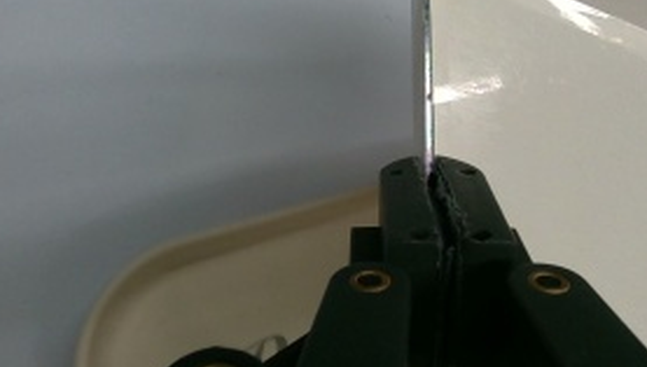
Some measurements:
Give me the range from the camera to the spot at column 613, row 169. I need it in mm. A rough figure will do.

~190 millimetres

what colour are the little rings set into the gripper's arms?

they're a brassy gold colour.

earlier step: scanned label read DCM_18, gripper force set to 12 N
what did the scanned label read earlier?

it read DCM_18

Which is farther from the spot the photo was taken from, the surface at column 1, row 188 or the surface at column 512, row 57?

the surface at column 512, row 57

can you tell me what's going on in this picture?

a two-jawed gripper reaches in from the bottom, with a thin, upright strip rising from between its jaw tips. behind it there's a pale surface with a rounded corner and a raised rim, and a plain greyish area fills the left. light is glinting off the shiny surface on the right.

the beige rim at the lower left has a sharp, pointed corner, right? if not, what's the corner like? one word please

rounded

